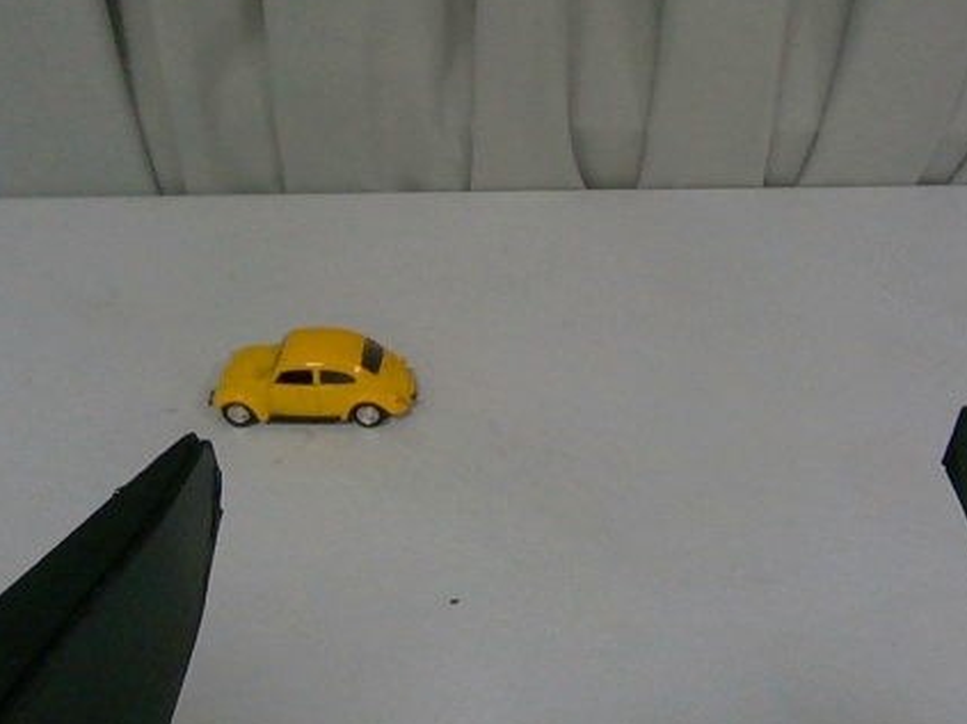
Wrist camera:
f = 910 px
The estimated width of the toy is 46 millimeters.
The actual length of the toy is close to 100 millimeters.
